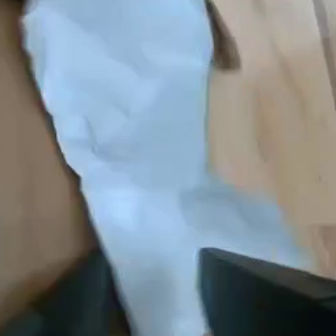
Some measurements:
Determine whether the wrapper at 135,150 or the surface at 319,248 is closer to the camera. the wrapper at 135,150
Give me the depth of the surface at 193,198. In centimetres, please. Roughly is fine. 12 centimetres
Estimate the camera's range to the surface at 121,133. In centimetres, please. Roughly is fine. 10 centimetres
